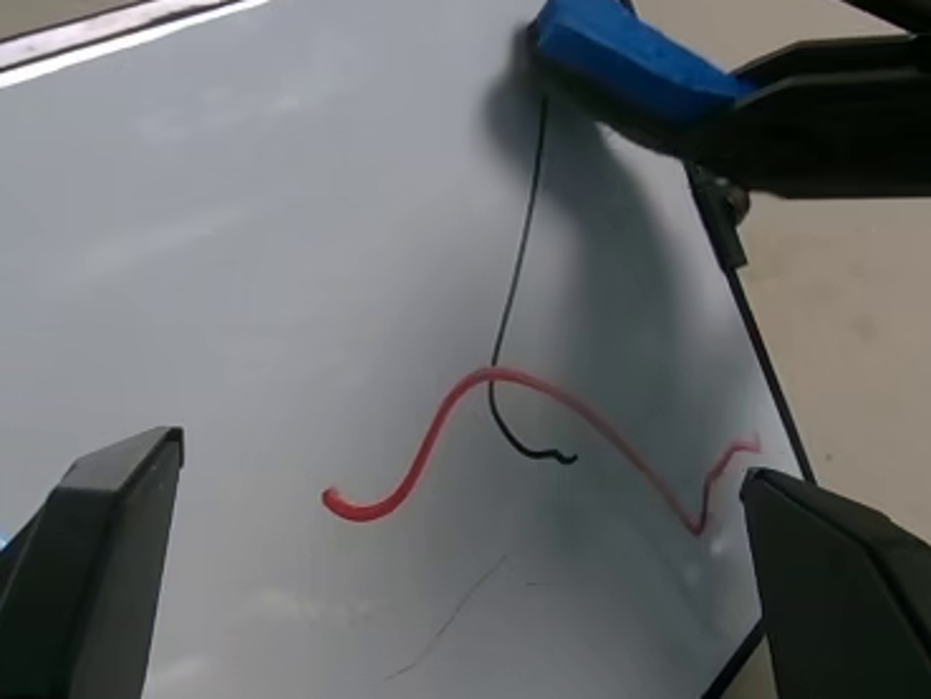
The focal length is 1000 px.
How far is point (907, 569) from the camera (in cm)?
9.5
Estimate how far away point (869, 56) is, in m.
0.223
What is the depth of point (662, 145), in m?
0.235
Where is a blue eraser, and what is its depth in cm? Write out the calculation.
Position in the image: (586, 29)
Opposite edges: (542, 8), (725, 104)
Span in pixels = sqrt((725 - 542)**2 + (104 - 8)**2) = 207 px
True span ~ 4.8 cm
Distance = focal length * true span / span in pixels = 1000 * 4.8 / 207 = 23.2 cm
